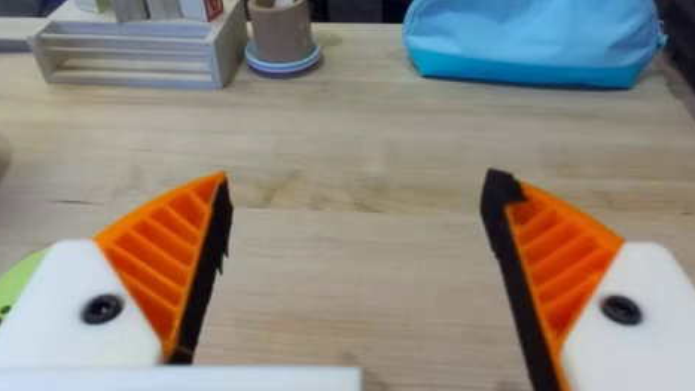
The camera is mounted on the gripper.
Range to the surface at <657, 27>? [cm] Digits only. 49.5
I want to know how far the surface at <657, 27> is from the surface at <686, 188>. [cm] Digits only. 17.1
At what distance from the camera does the surface at <225, 278> appear? [cm] Digits only. 35.9
For this image, determine the depth of the surface at <326, 72>. [cm] Digits only. 54.9
Compare the depth of the surface at <378, 83> and the surface at <686, 188>. Which is farther? surface at <378, 83>
What's the camera-distance offset of the surface at <267, 118> beyond the surface at <256, 327>? [cm] Digits only. 15.7
